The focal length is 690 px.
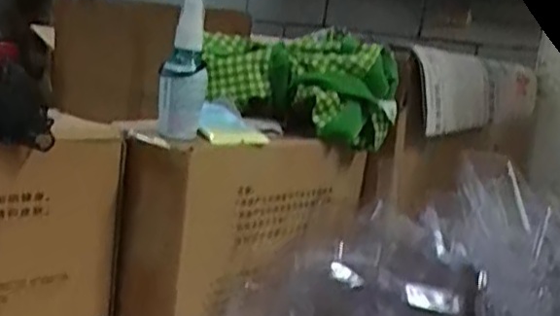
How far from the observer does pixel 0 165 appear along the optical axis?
1.595 feet

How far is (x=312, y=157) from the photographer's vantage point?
0.681 m

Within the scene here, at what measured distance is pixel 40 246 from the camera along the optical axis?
0.526 meters

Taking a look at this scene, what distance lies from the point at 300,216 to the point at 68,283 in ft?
0.780

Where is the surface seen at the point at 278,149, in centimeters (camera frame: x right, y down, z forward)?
(-0.1, -0.8, 63.2)

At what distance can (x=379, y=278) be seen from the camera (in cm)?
70.1

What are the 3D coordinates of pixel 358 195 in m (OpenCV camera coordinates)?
(0.086, 0.042, 0.759)

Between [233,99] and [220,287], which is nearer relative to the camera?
[220,287]

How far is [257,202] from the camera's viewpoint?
62.0cm

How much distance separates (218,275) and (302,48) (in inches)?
10.26

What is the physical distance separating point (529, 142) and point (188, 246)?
601mm

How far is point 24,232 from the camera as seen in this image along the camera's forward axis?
0.516 meters

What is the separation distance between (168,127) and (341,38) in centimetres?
24.5

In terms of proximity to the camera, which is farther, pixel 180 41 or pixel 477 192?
pixel 477 192

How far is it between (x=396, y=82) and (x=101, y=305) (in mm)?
361

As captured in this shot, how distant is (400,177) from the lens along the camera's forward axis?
2.461 ft

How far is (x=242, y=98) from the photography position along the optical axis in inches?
27.55

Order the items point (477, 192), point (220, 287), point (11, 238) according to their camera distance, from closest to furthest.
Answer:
point (11, 238), point (220, 287), point (477, 192)

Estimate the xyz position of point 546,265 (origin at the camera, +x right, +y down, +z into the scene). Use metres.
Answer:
(0.235, 0.095, 0.612)

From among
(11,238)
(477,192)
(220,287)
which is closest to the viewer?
(11,238)

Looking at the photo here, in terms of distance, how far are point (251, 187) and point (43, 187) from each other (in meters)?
0.179

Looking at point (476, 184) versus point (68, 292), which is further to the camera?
point (476, 184)

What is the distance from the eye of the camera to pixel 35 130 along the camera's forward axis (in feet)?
1.610
